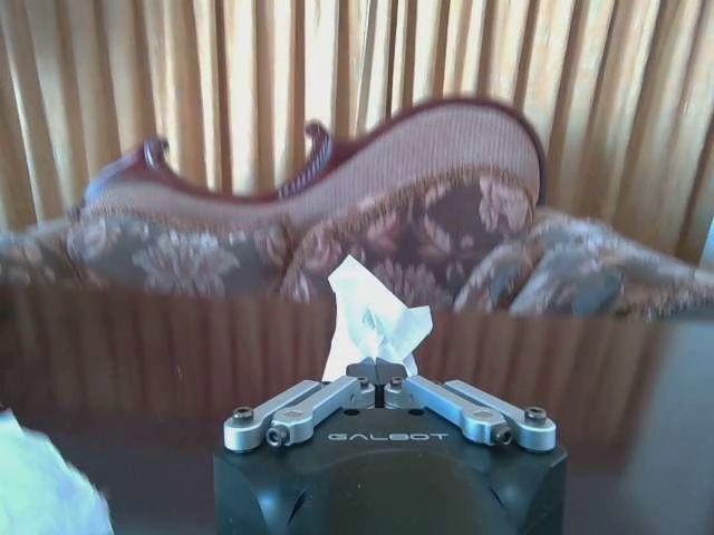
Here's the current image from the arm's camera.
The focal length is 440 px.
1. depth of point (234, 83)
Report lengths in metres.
Approximately 1.944 metres.
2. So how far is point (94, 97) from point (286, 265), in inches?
Approximately 55.1 inches.
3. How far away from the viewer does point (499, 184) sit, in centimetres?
Approximately 126.3 centimetres.
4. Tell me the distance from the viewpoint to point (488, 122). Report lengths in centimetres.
Approximately 143.8 centimetres.
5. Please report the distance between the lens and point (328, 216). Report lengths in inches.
Approximately 58.4 inches.
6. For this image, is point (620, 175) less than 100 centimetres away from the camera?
No.
